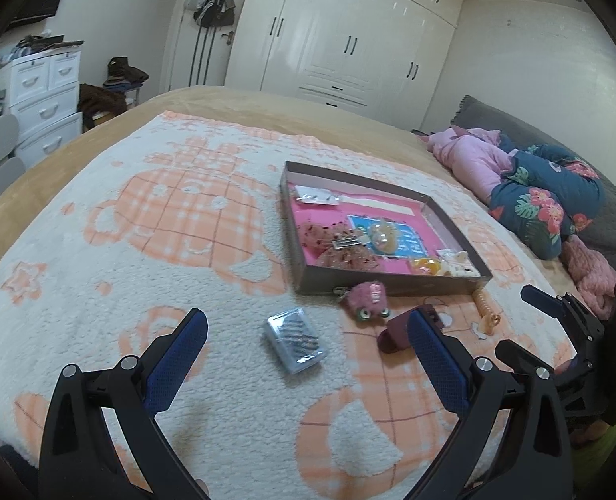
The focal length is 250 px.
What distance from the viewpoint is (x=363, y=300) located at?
21.1 centimetres

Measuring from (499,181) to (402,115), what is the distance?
2268 millimetres

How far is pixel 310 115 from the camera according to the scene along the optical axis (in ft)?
3.218

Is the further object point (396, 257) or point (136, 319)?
point (396, 257)

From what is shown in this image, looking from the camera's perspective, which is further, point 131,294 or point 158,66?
point 158,66

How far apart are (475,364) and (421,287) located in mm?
210

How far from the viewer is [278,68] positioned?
6.639ft

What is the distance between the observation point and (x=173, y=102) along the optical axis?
2.281 ft

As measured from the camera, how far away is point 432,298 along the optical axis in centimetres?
27.9

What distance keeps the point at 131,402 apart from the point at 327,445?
0.136 metres

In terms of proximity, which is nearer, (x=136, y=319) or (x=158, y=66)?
(x=136, y=319)

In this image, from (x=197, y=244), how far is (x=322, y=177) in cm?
23.9

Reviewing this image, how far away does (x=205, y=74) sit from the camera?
228.5cm

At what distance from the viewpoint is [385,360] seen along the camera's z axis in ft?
0.629

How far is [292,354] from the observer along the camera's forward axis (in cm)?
15.8

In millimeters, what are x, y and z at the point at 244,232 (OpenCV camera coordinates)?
(-72, -20, 270)

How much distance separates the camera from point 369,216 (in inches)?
15.07

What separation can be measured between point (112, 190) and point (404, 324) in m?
0.382

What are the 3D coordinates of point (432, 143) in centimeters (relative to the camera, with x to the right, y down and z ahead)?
(78.3, -66.6, 129.7)

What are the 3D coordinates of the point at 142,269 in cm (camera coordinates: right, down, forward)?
(-15.2, 1.8, 18.9)

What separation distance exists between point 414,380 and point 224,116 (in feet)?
2.532

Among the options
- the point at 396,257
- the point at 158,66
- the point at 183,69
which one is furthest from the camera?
the point at 183,69

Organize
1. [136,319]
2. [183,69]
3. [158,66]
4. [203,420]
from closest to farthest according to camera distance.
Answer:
[203,420], [136,319], [158,66], [183,69]
